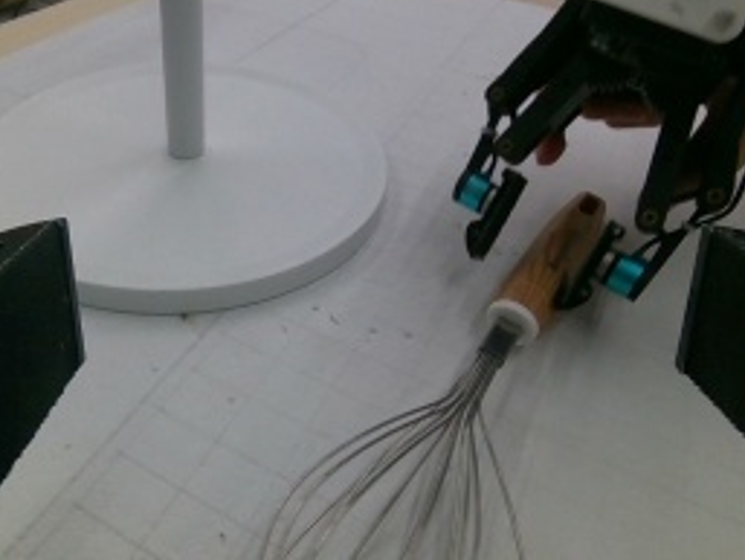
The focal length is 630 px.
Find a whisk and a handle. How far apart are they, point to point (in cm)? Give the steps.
Whisk: pixel (386, 500), depth ~ 19.5 cm
Handle: pixel (552, 262), depth ~ 26.1 cm
Difference in the image plane ~ 10.3 cm
Depth difference = 26.1 - 19.5 = 6.6 cm
Straight-line distance = sqrt(difference in the image plane**2 + depth difference**2) = sqrt(10.3**2 + 6.6**2) = 12.2 cm
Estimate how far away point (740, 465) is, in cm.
21.6
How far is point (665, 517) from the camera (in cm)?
19.9
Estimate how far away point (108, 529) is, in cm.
18.2
